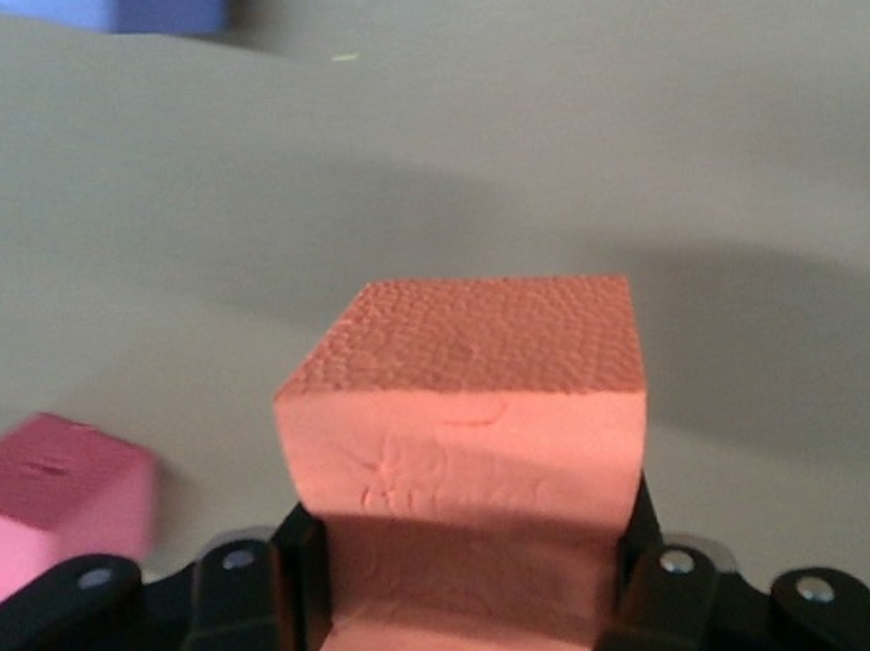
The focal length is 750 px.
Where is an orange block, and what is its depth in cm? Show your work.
Position in the image: (462, 421)
Endpoints: (295, 485), (636, 485)
Apparent size = 636 − 295 = 341 px
Actual size ≈ 5.6 cm
Distance = focal length × actual size / apparent size = 750 × 5.6 / 341 = 12.3 cm
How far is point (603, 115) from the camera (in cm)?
25.9
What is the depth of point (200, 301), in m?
0.313
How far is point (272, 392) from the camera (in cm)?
31.9
